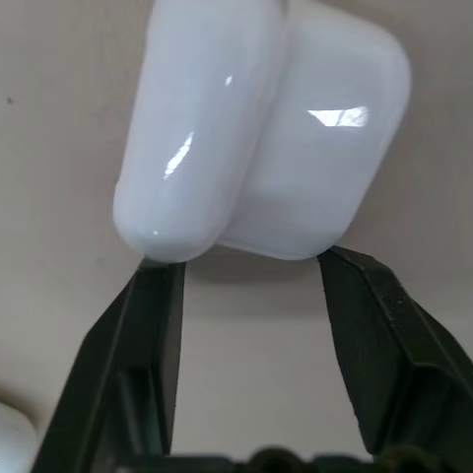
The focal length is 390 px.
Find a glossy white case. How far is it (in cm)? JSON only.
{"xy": [271, 103], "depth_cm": 6.5}
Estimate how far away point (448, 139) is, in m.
0.08
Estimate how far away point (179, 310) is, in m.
0.09
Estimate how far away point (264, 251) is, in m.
0.08
